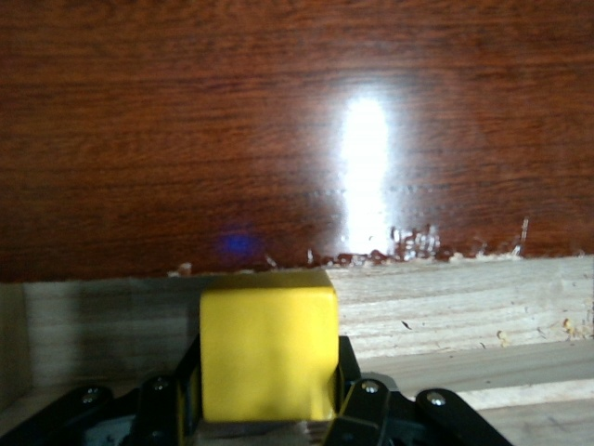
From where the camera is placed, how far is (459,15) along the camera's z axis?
95 millimetres

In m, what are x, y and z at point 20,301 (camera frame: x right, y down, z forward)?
(-0.132, 0.037, 0.169)

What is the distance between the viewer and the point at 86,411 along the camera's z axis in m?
0.103

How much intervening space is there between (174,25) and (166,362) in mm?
157

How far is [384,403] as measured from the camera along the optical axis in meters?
0.106

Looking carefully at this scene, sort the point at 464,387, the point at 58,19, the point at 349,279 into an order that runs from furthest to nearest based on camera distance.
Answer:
1. the point at 349,279
2. the point at 464,387
3. the point at 58,19

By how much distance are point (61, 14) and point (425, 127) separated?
0.094 meters

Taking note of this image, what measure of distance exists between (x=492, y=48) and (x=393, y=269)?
118 millimetres

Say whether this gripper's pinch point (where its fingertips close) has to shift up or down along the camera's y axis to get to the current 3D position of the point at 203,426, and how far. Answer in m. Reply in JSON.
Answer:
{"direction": "down", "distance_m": 0.022}

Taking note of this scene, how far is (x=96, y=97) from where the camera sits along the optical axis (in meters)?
0.087

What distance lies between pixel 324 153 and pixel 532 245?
0.063 metres

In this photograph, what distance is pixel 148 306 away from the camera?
180mm

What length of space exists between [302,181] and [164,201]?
35 mm

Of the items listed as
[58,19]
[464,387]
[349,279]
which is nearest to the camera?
[58,19]

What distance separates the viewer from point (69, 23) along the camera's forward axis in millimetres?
86

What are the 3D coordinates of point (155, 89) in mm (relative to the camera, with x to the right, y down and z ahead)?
(-36, -33, 88)

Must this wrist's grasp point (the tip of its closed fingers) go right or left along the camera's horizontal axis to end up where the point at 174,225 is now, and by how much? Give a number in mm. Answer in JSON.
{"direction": "left", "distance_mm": 20}

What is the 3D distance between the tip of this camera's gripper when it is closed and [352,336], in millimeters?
46

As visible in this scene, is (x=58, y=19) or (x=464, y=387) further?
(x=464, y=387)

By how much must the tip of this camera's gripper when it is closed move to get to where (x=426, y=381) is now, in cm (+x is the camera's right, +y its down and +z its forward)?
(7.0, 1.3, 0.2)

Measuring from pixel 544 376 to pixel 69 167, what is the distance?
0.207 m

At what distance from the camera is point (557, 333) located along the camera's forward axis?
20.1cm

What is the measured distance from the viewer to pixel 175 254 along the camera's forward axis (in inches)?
3.55

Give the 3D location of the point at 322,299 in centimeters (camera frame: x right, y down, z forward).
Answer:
(0.9, 2.9, 13.8)

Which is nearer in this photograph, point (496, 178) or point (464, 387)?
point (496, 178)

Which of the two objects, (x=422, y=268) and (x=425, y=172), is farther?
(x=422, y=268)

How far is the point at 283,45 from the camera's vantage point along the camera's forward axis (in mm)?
91
